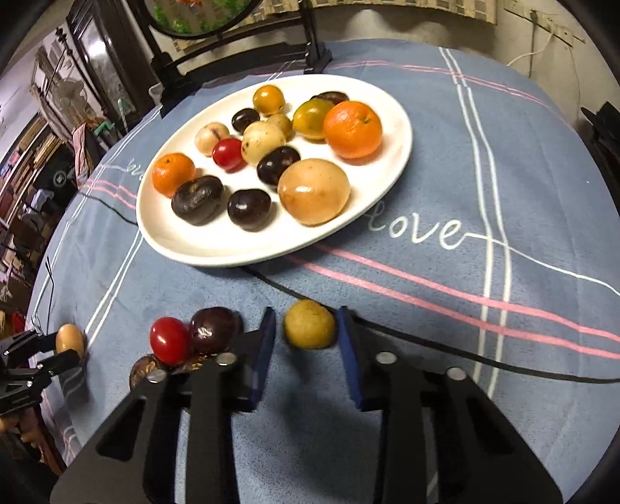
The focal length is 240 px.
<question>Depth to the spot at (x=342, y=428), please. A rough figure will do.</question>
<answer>10 centimetres</answer>
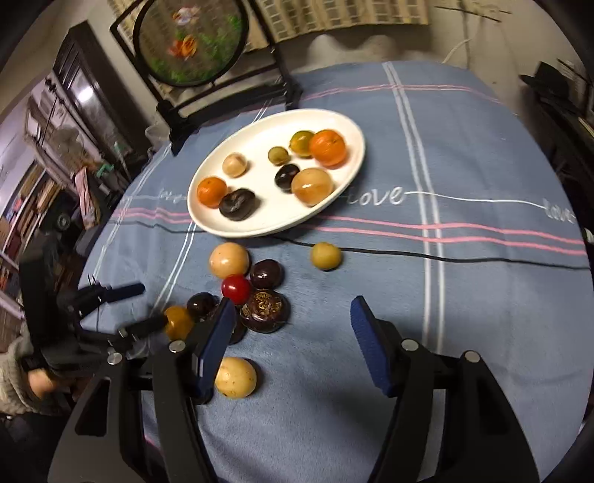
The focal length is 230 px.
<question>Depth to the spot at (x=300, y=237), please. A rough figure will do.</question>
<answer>24 centimetres</answer>
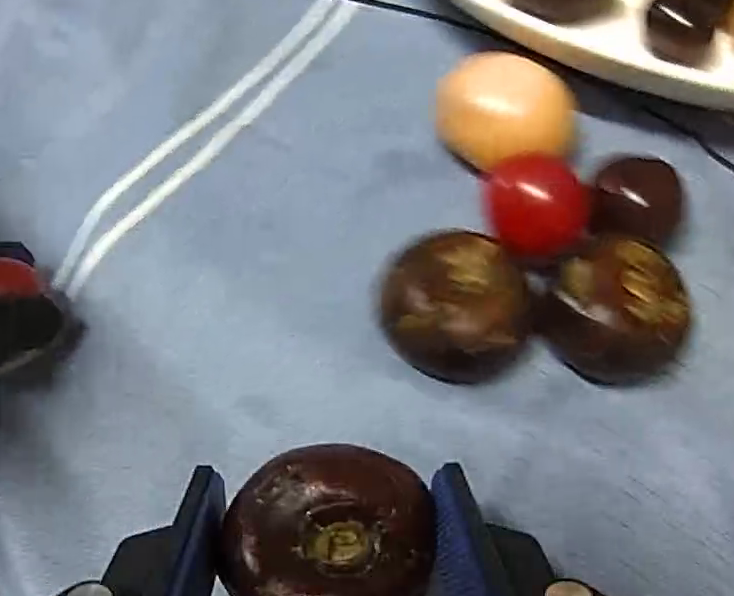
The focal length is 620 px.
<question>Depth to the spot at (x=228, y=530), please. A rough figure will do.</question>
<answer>10 centimetres</answer>
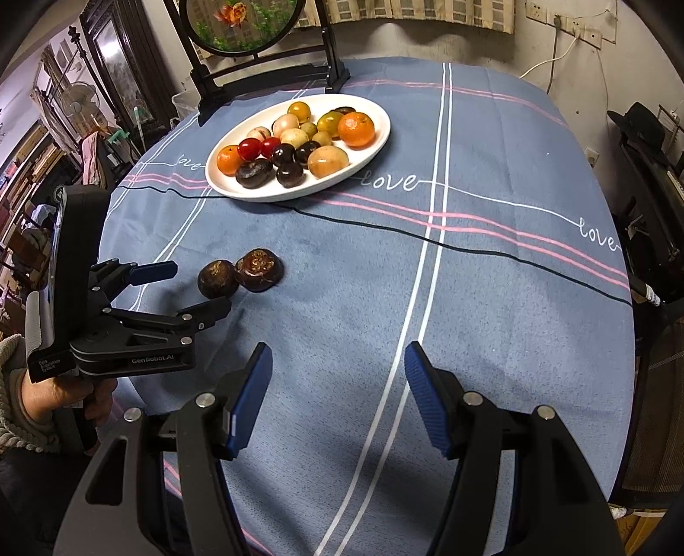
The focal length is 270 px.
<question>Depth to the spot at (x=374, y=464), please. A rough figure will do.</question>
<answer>15 centimetres</answer>
